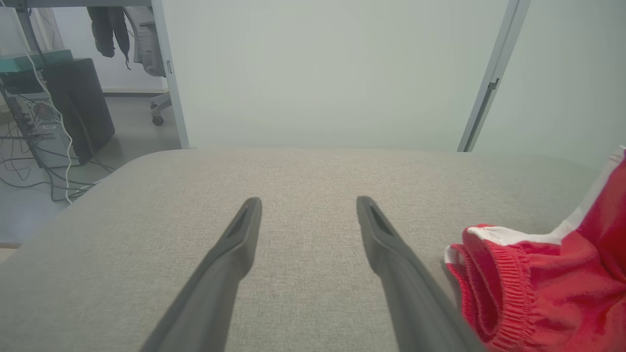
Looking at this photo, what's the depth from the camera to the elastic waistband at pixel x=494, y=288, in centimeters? 19.3
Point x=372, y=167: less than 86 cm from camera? Yes.
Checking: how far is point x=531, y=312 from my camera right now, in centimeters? 16.6
